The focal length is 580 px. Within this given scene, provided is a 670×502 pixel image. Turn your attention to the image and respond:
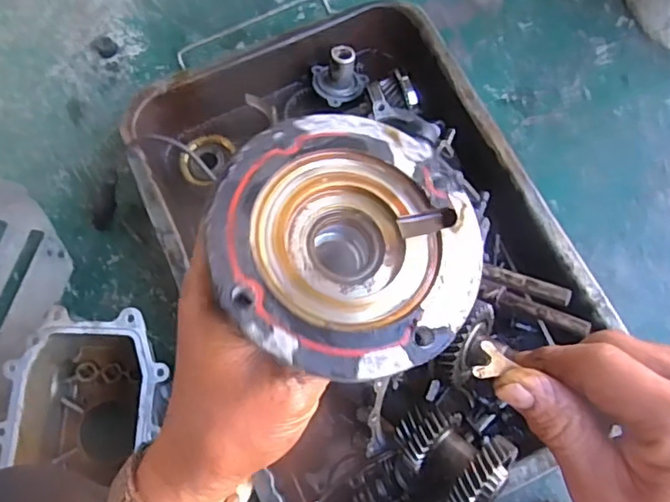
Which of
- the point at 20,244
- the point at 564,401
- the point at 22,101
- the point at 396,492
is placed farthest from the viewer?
the point at 22,101

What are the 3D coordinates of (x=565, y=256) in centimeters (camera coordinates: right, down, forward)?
(26.9, 0.7, 67.4)

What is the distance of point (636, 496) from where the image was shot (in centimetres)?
21.4

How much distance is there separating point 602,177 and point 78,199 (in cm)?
74.8

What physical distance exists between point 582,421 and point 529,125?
687 mm

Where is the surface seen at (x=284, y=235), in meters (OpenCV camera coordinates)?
(-0.021, -0.006, 0.236)

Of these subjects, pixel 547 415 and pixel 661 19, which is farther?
pixel 661 19

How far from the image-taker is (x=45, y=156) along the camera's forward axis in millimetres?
842

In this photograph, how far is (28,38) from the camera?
91.6cm

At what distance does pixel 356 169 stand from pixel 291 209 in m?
0.034

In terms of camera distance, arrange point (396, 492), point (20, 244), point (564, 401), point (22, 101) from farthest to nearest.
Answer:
point (22, 101)
point (20, 244)
point (396, 492)
point (564, 401)

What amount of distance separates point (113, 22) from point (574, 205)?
759 mm

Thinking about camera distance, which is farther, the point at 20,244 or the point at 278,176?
the point at 20,244

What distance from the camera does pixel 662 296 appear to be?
75.0cm

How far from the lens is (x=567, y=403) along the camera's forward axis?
0.227 m

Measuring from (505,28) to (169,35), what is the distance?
0.525 meters

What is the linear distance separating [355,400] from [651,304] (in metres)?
0.435

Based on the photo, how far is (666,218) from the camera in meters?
0.782

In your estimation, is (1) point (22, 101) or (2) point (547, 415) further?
(1) point (22, 101)

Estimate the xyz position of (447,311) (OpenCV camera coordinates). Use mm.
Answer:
(45, 24, 231)

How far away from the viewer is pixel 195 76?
0.763 m

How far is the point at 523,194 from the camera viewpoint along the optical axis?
70.0 centimetres

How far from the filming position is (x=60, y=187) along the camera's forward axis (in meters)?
0.834
